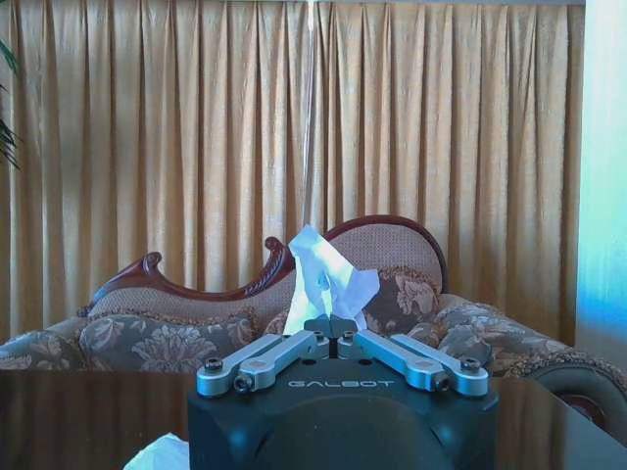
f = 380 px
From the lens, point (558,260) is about 2.31 m away.
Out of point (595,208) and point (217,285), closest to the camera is point (595,208).
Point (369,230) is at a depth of 1.76 m.
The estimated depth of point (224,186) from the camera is 2.29 m.
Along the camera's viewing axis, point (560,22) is 2.31 m out.
